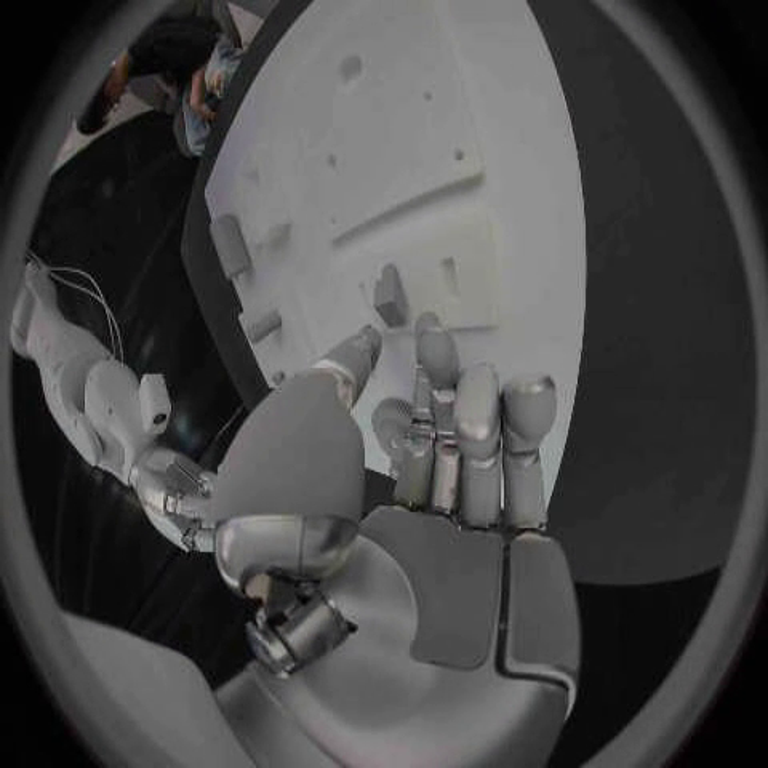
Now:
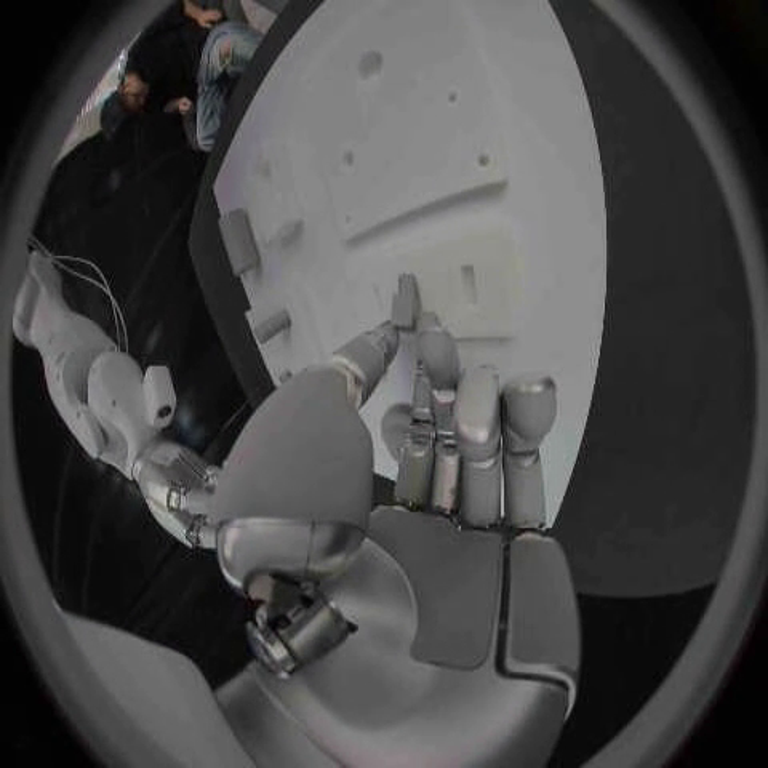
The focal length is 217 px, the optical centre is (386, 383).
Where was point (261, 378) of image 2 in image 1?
[255, 380]
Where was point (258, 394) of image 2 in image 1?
[253, 397]
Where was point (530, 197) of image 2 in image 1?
[507, 189]
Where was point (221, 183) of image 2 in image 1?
[212, 188]
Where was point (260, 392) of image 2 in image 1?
[254, 395]
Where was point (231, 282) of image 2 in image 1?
[223, 286]
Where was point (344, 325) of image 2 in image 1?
[333, 323]
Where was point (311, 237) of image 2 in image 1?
[299, 239]
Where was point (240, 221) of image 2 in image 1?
[231, 225]
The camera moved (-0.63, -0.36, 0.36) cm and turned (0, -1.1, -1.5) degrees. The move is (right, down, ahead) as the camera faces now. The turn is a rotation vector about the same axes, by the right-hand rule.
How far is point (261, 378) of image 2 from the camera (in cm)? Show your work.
In image 1: (255, 380)
Lens distortion: too large to triangulate
Estimated depth ≈ 39.7 cm
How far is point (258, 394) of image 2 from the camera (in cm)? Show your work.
In image 1: (253, 397)
Lens distortion: too large to triangulate
Estimated depth ≈ 46.4 cm
